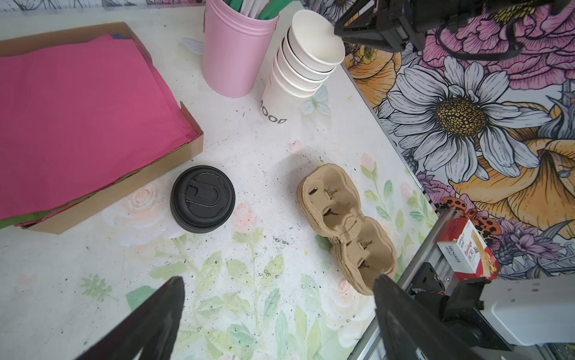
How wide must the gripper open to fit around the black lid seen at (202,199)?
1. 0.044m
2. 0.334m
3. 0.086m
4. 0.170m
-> 3
